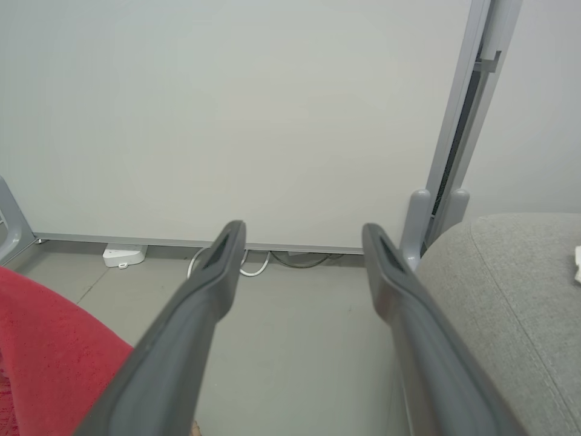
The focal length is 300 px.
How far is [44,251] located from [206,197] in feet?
1.76

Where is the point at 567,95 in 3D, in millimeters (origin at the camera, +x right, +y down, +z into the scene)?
(489, -217, 474)

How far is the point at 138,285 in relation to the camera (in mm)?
715

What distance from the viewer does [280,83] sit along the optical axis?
1.679ft

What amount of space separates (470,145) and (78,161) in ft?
2.60

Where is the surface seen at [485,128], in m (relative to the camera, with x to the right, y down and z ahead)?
(0.363, -0.167, 0.524)

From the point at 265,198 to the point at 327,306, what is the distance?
27.5cm

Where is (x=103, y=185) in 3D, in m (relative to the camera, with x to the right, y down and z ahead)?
(-0.408, -0.071, 0.659)

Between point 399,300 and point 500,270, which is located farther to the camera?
point 500,270

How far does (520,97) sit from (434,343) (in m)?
0.61

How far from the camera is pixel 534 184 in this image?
572mm

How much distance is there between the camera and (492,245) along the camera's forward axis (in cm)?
29.5

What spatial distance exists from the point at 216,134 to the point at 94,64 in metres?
0.24

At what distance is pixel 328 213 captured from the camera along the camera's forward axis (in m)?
0.65

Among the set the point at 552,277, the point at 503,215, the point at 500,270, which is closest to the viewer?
the point at 552,277

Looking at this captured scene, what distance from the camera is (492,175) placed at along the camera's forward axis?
0.57m

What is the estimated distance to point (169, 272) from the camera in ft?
2.47

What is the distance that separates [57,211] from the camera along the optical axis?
71.1 cm

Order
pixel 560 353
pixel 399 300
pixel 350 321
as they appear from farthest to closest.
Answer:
pixel 350 321
pixel 560 353
pixel 399 300

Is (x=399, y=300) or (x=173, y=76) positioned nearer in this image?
(x=399, y=300)

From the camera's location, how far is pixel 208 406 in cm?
48.5

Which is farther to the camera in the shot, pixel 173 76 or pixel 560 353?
pixel 173 76
